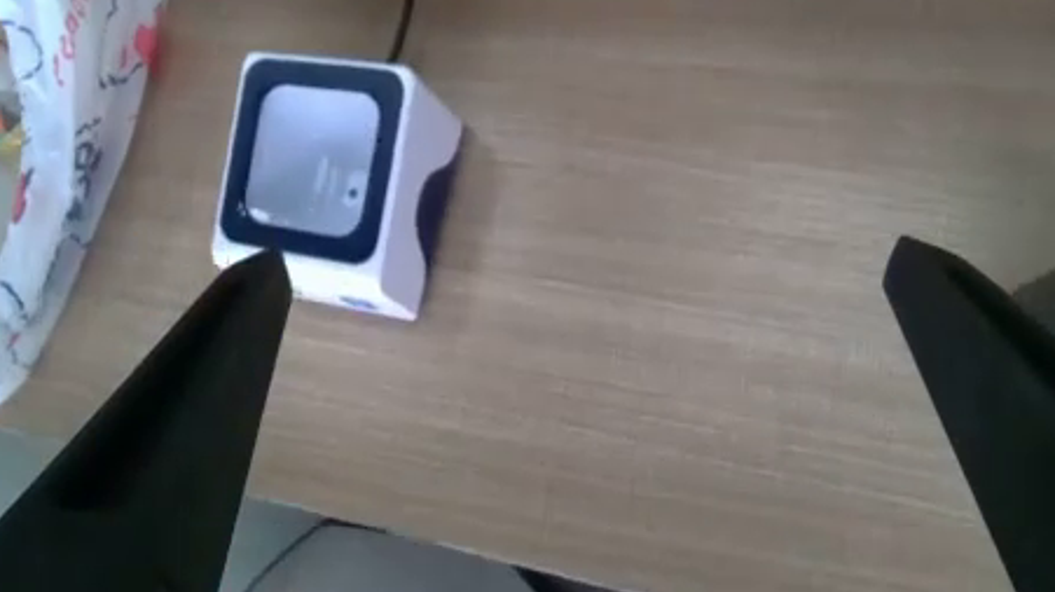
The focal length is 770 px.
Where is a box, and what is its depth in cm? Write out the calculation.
Location: (342, 160)
Edge pixels: (312, 301), (360, 62)
Size in pixels = sqrt((360 - 312)^2 + (301 - 62)^2) = 244 px
Real size ≈ 11.6 cm
Depth = focal length * real size / size in pixels = 770 * 11.6 / 244 = 36.6 cm
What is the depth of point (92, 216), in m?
0.441
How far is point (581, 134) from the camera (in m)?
0.394
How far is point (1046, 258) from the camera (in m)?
0.329
